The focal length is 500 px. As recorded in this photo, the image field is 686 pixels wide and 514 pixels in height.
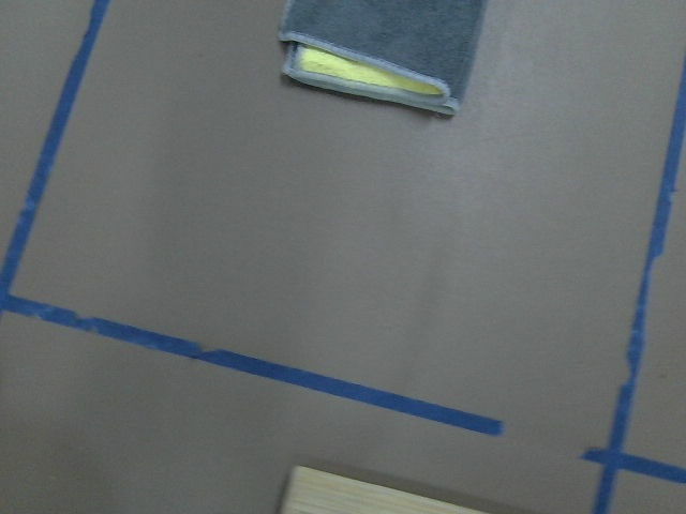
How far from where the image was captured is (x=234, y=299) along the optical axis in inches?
12.27

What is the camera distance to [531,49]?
1.116ft

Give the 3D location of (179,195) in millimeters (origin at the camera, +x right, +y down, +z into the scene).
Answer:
(-106, -38, 318)

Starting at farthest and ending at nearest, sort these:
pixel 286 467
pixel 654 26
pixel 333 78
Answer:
pixel 654 26 > pixel 333 78 > pixel 286 467

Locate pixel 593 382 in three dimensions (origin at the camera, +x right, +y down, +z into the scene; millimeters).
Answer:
(158, 81, 314)

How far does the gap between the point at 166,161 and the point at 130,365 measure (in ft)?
0.429

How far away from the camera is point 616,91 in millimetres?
339

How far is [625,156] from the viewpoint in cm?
33.3

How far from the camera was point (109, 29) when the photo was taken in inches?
12.98

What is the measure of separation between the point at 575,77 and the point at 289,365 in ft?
0.892

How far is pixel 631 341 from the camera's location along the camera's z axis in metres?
0.318

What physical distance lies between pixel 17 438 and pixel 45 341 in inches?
2.34

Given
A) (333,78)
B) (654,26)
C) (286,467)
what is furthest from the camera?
(654,26)

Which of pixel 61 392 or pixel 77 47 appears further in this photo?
pixel 77 47

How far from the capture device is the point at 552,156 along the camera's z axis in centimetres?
33.1

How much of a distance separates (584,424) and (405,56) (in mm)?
259

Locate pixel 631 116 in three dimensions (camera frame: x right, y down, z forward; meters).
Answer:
(0.196, -0.095, 0.337)

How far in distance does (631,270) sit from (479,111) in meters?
0.144

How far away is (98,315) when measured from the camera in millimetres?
307

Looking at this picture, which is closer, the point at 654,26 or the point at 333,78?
the point at 333,78

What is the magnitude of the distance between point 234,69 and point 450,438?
27.6cm

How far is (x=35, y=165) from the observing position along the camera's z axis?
31.6 cm
